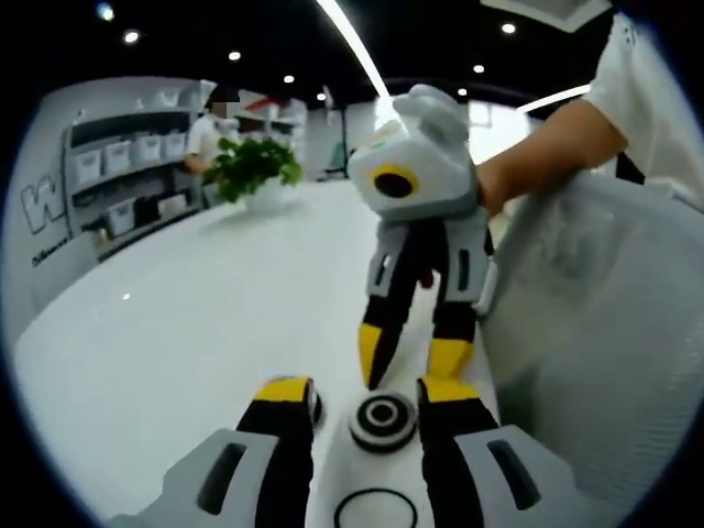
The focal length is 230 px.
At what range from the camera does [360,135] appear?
4.452 m

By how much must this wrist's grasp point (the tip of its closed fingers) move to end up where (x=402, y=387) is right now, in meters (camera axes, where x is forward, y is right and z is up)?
(0.046, 0.029, -0.031)

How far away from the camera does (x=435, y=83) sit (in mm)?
3316

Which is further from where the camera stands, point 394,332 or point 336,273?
point 336,273

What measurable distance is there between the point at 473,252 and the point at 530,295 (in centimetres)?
13.0

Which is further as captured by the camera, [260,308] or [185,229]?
[185,229]

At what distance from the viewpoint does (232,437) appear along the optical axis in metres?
0.052

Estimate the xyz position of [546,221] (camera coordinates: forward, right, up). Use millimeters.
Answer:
(192, 204, 54)

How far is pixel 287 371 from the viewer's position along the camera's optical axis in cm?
17.8

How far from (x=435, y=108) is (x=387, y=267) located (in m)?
0.113

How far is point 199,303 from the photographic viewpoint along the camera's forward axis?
27.1 centimetres

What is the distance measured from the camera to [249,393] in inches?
6.05

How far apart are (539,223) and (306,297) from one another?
11.50 inches

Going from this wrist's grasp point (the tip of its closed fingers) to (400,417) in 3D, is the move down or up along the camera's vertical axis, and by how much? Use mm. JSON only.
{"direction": "down", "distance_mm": 31}

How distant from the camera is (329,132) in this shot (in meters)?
4.304

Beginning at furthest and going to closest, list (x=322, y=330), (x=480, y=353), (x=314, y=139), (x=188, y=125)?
(x=314, y=139) → (x=188, y=125) → (x=322, y=330) → (x=480, y=353)

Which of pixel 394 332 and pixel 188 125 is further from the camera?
pixel 188 125

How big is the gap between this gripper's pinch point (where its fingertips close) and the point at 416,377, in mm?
73

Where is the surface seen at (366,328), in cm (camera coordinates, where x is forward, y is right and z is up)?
(16.4, 0.5, -4.1)

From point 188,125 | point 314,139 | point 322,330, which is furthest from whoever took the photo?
point 314,139

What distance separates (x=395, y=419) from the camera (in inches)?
4.69

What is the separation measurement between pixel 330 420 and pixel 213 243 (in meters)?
0.543

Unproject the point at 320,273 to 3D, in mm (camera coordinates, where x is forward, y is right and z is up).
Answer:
(340, -57, -4)

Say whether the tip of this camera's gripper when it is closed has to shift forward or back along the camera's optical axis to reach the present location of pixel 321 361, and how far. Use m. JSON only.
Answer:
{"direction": "forward", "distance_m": 0.073}

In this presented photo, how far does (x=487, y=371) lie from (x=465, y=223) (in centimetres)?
12.5

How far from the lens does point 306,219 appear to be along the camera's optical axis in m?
0.651

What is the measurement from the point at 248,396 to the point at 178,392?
0.243 feet
